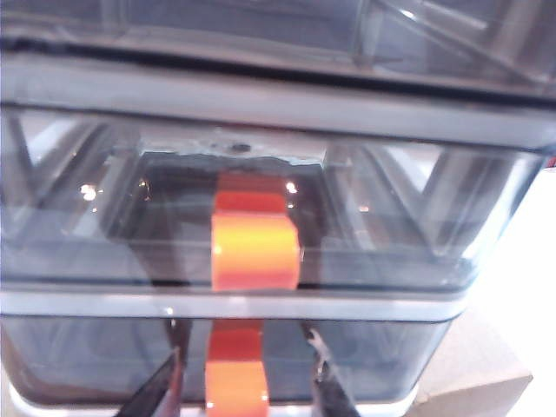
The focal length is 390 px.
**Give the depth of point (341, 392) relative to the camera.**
Depth: 82mm.

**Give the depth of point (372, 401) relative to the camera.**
Depth: 134mm.

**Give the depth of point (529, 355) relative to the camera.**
Depth: 287mm.

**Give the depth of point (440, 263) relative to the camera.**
Depth: 111mm.

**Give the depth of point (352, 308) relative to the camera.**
Depth: 108mm.

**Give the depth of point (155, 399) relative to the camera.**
Depth: 79mm.

